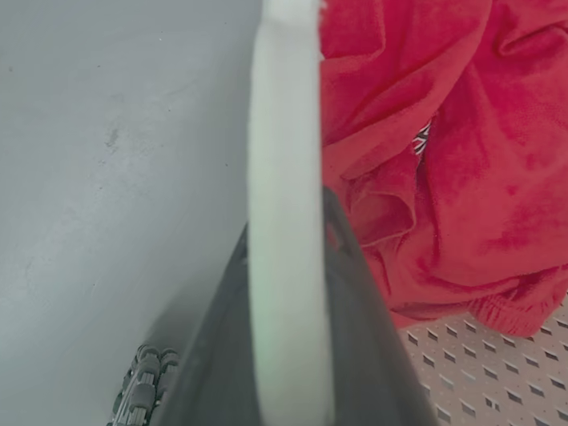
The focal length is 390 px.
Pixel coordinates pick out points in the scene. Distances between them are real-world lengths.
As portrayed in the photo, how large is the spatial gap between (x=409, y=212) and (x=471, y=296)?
0.071 metres

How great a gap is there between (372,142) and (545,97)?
95 mm

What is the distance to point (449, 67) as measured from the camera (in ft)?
0.560

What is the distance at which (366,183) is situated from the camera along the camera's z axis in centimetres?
19.5

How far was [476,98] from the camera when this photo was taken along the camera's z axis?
0.186m

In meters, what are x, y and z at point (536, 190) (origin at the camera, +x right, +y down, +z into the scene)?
(0.134, -0.012, 0.200)

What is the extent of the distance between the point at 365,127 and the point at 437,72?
0.041m

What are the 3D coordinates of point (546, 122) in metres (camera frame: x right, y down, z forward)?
(0.135, -0.046, 0.190)

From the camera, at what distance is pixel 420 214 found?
7.93 inches

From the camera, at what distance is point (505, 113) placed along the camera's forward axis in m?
0.189

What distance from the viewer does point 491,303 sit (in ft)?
0.761

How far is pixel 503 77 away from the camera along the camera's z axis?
0.189 metres

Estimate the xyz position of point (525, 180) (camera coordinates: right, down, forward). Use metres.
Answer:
(0.125, -0.017, 0.195)

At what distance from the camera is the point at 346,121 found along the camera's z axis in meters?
0.192

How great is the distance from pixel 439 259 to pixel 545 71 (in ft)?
0.360

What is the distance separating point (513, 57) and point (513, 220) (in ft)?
0.285

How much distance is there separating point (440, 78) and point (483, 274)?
108 millimetres

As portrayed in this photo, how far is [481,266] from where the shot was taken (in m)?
0.206
